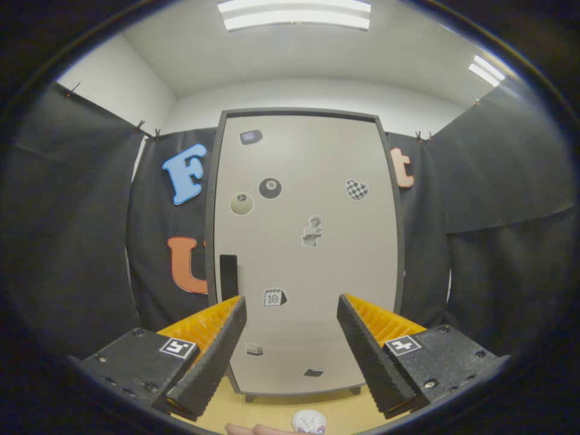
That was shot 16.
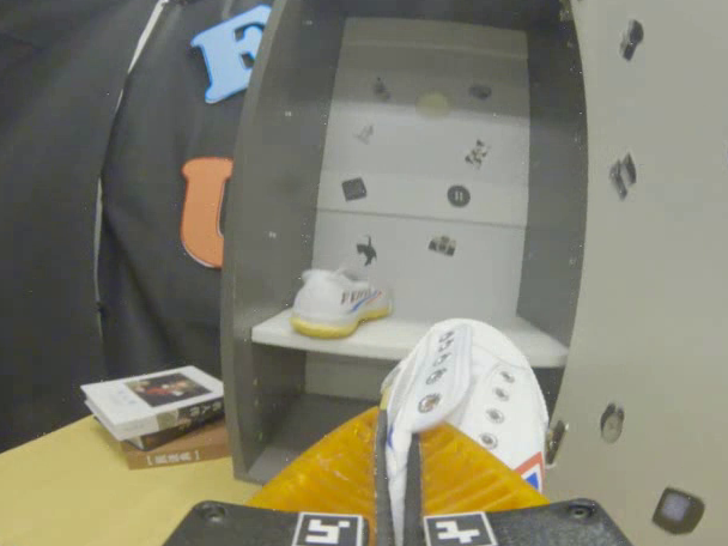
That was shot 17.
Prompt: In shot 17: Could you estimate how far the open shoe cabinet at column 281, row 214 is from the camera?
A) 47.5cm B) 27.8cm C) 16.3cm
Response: A) 47.5cm

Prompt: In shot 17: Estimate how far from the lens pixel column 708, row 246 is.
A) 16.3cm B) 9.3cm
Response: A) 16.3cm

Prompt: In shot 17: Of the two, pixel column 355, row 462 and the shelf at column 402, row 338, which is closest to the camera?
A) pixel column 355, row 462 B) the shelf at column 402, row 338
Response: A) pixel column 355, row 462

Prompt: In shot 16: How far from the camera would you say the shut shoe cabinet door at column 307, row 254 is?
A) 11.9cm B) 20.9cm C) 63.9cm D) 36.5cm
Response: D) 36.5cm

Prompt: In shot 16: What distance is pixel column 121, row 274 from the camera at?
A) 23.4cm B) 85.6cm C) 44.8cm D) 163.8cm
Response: B) 85.6cm

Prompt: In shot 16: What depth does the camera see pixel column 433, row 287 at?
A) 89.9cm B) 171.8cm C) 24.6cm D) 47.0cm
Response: A) 89.9cm

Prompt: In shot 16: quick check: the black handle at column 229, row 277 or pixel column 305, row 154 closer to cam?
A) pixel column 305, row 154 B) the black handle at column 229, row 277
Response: B) the black handle at column 229, row 277

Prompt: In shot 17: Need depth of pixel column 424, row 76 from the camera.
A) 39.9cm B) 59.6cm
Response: B) 59.6cm

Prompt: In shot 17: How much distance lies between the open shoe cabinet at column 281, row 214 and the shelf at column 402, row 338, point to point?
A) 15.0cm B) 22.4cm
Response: B) 22.4cm

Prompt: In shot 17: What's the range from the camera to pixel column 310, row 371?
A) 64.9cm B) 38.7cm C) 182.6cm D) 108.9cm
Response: A) 64.9cm

